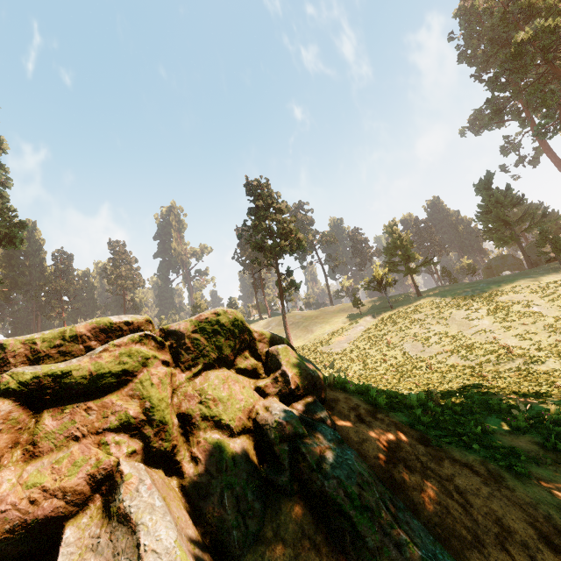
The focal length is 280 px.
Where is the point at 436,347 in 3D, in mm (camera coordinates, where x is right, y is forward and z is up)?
(13052, 23531, -5625)

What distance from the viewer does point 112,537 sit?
11.1 feet

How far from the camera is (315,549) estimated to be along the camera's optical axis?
13.1ft

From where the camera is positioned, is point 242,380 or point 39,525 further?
point 242,380

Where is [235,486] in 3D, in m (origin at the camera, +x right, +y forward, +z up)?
(-0.70, 4.38, -3.21)

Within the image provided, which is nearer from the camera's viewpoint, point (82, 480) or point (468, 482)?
point (82, 480)

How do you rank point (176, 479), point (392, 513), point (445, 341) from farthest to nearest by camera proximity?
point (445, 341)
point (176, 479)
point (392, 513)

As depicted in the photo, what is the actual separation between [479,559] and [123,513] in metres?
5.40

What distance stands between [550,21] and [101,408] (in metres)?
61.3

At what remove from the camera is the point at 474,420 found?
10266 millimetres

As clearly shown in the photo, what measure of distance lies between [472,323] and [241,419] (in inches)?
1066

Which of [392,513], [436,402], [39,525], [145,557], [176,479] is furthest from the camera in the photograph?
[436,402]

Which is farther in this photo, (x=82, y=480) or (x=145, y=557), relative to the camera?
(x=82, y=480)

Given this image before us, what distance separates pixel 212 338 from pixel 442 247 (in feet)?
268

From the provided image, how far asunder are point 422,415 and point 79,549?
8.57 meters

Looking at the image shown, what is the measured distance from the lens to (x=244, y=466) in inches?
184

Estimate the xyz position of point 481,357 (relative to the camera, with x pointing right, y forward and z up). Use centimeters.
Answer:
(1409, 1964, -537)

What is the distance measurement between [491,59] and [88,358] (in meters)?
73.6

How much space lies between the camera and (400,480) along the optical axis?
5312mm

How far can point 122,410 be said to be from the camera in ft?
14.4

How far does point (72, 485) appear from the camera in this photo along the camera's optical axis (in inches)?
147

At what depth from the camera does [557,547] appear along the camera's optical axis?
5.01 meters

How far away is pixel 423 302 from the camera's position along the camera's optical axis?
117 feet
